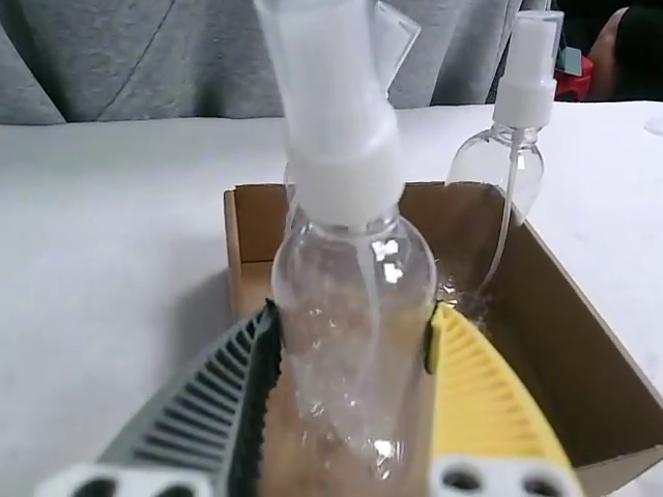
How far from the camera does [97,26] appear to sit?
31.7 cm

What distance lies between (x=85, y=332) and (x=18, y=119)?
203 mm

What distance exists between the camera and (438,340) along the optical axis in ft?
0.383

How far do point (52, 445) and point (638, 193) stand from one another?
46.7 centimetres

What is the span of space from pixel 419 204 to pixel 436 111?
0.283 m

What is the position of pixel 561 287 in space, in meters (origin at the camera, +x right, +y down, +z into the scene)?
(0.110, 0.018, 0.225)

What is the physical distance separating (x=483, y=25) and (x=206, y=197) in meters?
0.275

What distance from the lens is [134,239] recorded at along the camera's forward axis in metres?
0.288

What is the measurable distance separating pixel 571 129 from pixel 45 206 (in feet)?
1.655

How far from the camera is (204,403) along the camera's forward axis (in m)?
0.092

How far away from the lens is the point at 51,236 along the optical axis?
0.281 metres

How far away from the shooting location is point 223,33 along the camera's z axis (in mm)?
338

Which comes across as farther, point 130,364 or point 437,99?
point 437,99

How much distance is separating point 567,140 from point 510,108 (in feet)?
1.141

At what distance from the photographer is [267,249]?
270 mm

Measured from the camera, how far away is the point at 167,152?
1.216 ft

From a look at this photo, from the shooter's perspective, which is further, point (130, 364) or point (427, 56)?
point (427, 56)

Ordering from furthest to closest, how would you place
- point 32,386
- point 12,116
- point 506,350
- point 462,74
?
point 462,74 → point 12,116 → point 506,350 → point 32,386

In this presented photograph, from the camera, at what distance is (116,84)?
0.343m

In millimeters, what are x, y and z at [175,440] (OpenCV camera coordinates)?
(-28, 34, 83)

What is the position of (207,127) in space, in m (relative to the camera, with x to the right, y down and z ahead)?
(-0.108, -0.106, 0.406)

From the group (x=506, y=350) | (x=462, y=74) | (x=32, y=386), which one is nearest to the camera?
(x=32, y=386)

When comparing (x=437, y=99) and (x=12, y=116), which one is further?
(x=437, y=99)
